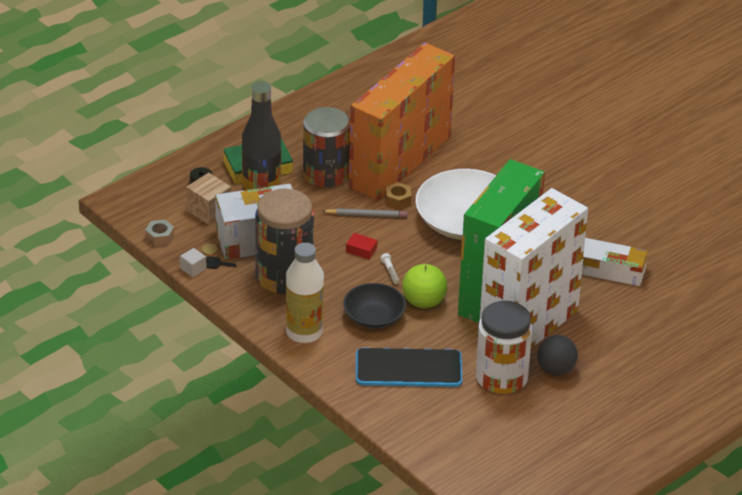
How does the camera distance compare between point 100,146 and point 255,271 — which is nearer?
point 255,271

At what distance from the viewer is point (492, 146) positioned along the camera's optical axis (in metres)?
4.36

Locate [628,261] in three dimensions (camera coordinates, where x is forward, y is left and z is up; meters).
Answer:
(4.093, -0.389, -0.022)

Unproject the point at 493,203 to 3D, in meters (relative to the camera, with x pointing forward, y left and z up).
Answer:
(3.938, -0.178, 0.063)

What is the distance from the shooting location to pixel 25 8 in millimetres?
5771

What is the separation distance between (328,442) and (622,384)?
977mm

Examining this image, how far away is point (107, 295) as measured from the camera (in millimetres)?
5084

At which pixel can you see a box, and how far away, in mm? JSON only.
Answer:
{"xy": [401, 121], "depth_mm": 4201}

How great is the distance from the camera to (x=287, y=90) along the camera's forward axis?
5576 millimetres

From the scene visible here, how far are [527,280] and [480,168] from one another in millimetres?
466

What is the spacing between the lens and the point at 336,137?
420.0 centimetres

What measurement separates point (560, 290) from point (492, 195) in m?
0.17

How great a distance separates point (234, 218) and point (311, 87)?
0.45 meters

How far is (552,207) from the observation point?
3.93 m

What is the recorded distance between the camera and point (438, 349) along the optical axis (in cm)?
397.7

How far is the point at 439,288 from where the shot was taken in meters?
4.02

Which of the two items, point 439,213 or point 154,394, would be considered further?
point 154,394

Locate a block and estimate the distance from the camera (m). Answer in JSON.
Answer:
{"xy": [361, 246], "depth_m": 4.137}

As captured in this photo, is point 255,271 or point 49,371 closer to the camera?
point 255,271
